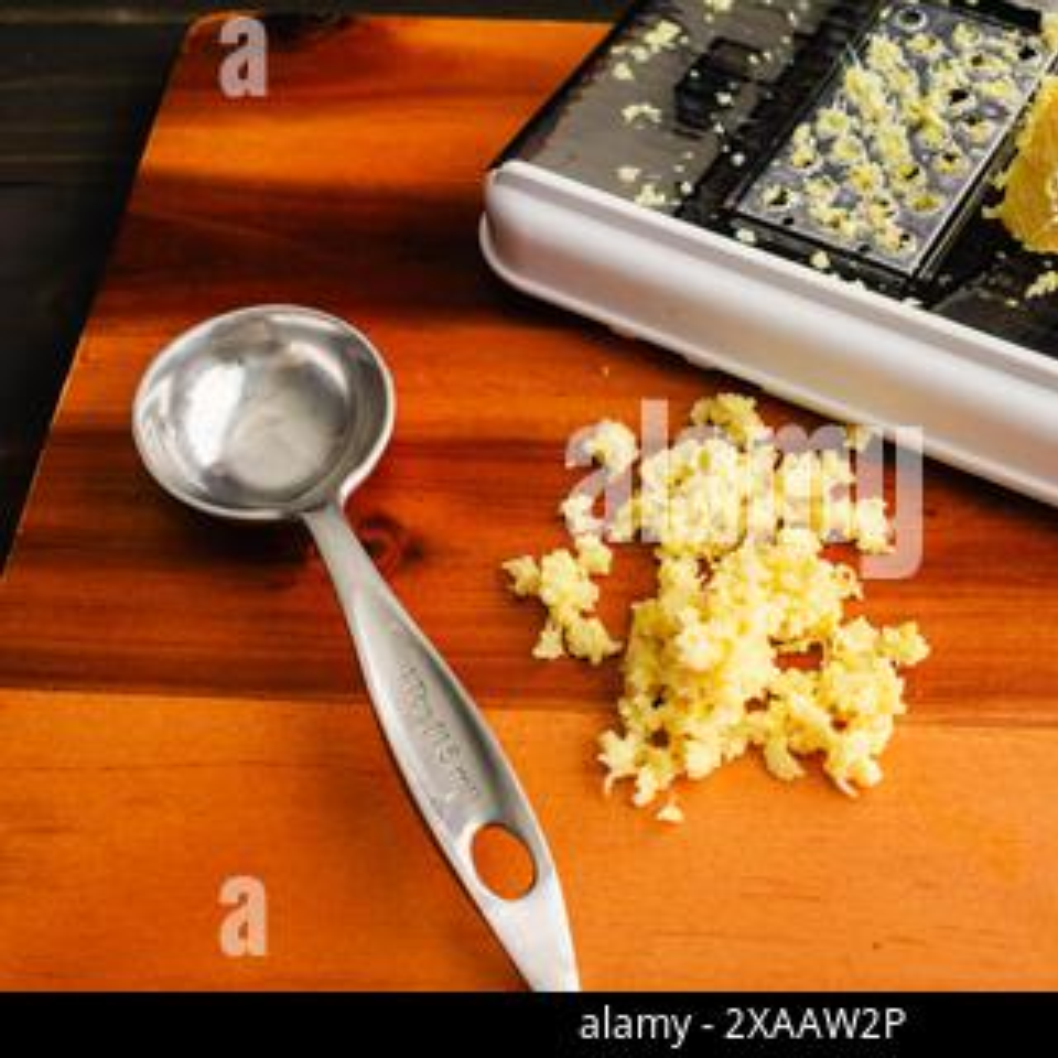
Query: In the real world, how wide is the spoon handle at (447, 758)? (in cm) Number only.
Result: 1.4
Query: Depth of the stainless steel measuring spoon at (305, 464) from the viewer? (in cm) Number only.
Result: 42.6
